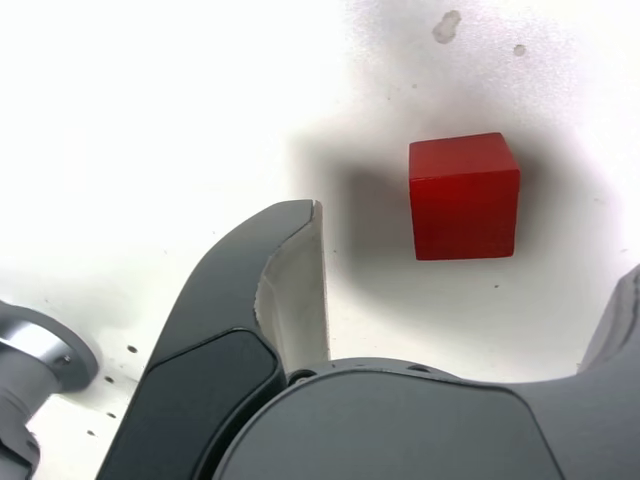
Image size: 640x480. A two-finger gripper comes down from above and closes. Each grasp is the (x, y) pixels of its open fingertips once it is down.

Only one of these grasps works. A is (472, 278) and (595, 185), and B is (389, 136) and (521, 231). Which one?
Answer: B

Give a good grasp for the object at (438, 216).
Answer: [[388, 193], [530, 180]]

